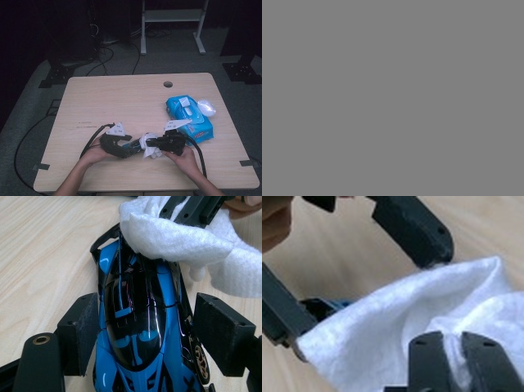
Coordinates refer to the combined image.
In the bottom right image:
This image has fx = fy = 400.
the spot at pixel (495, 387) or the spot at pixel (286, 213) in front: the spot at pixel (495, 387)
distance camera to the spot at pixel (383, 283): 25.5 centimeters
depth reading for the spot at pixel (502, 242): 24.3 centimeters
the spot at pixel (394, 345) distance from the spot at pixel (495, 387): 6.2 centimeters
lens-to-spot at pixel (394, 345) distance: 13.3 centimeters
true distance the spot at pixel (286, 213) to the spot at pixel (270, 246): 2.2 centimeters
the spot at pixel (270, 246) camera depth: 22.3 centimeters
